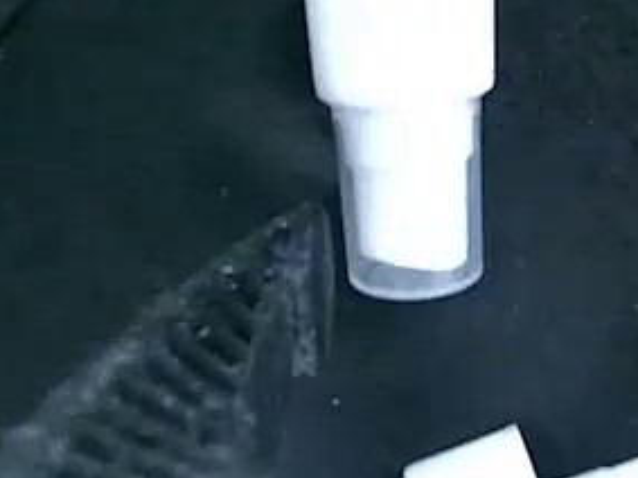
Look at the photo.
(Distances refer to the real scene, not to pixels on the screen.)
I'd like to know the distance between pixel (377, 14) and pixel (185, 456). approx. 2.1 in
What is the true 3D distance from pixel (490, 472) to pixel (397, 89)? approx. 1.9 in
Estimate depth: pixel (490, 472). approx. 5.0 in
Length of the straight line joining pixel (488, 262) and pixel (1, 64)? approx. 2.8 in
